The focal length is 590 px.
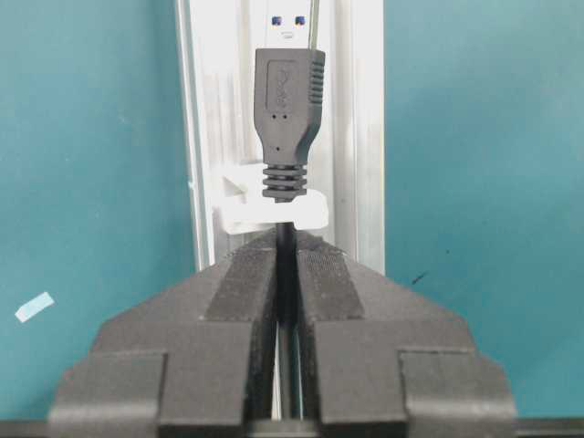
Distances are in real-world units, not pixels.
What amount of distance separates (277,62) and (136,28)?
65 mm

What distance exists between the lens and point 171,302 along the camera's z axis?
94 millimetres

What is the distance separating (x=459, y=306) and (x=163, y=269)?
0.123m

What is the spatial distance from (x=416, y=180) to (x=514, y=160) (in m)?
0.045

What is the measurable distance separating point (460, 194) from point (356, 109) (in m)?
0.064

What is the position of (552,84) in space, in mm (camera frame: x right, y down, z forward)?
(106, -57, 237)

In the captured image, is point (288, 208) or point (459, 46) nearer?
point (288, 208)

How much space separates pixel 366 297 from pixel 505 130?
0.162 m

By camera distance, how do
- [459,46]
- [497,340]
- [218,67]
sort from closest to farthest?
[218,67] → [459,46] → [497,340]

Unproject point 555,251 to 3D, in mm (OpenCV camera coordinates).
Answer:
(115, 10, 256)

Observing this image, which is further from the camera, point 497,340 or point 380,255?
point 497,340

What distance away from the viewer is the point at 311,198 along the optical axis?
153mm

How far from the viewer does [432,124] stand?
224 mm

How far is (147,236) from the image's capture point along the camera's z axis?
0.197 m

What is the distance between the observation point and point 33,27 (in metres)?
0.174

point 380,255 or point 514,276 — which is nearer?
point 380,255

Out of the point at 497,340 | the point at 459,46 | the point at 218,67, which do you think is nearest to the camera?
the point at 218,67

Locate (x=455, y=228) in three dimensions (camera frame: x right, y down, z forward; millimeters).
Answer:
(67, 0, 237)

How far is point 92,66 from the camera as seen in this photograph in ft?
0.593

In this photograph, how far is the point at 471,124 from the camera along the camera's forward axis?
0.752 ft

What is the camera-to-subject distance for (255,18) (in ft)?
0.605

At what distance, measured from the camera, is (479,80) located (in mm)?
226
